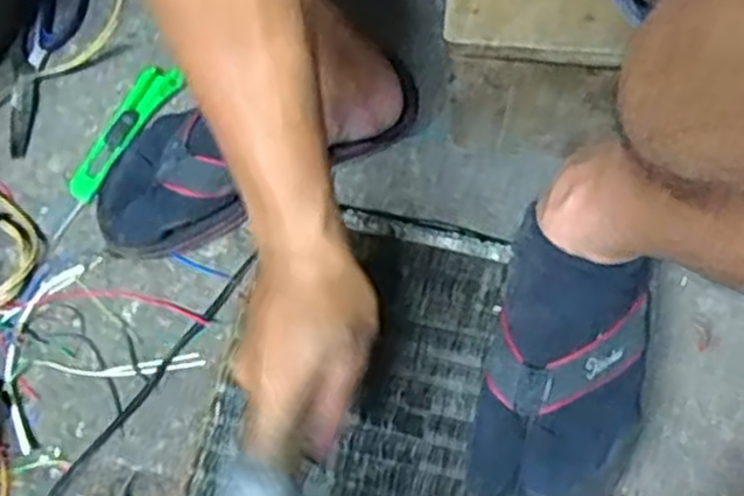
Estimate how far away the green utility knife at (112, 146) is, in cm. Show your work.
Opposite edges: (181, 76), (70, 217)
Physical span across the view ~ 14.5 cm
Apparent span = sqrt((181 - 70)**2 + (217 - 76)**2) = 179 px
Focal length ~ 850 px
Depth = focal length * physical span / apparent span = 850 * 14.5 / 179 = 68.9 cm
